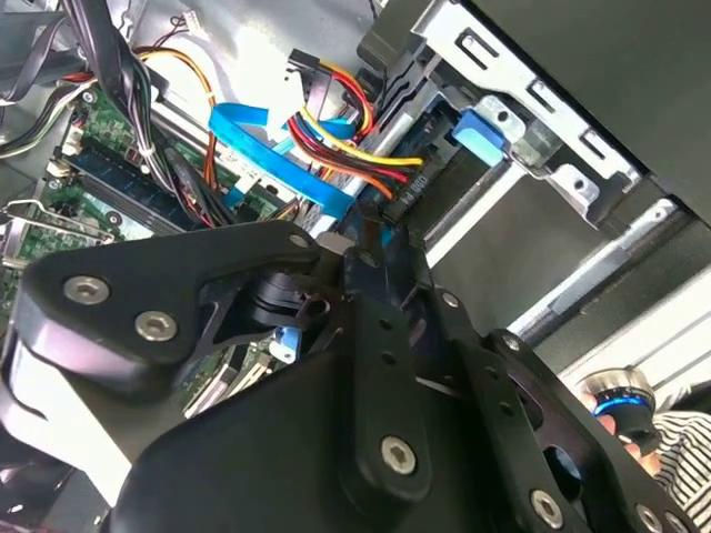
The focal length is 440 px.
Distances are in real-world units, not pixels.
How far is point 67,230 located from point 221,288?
0.28 meters

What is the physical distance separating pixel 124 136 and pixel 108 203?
0.159 feet

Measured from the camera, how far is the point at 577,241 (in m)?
0.17

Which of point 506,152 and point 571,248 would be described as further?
point 571,248

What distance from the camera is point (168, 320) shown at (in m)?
0.07

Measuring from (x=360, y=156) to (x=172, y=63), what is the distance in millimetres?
192

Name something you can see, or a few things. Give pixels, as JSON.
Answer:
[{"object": "blue flat wire", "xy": [261, 150]}]

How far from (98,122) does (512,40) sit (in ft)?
0.89

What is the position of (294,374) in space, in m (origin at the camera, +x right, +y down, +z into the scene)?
(-0.010, 0.019, 0.077)

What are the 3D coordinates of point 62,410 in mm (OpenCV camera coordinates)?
(-44, 22, 67)

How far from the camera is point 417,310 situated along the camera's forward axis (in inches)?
4.90

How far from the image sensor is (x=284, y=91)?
0.15 meters

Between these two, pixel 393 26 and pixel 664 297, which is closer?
pixel 393 26

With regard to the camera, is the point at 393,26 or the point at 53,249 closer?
the point at 393,26

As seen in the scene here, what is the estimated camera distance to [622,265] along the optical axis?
14.5 centimetres

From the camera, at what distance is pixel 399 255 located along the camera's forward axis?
0.14 metres

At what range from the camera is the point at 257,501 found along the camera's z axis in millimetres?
56

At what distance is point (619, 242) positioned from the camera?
5.72 inches
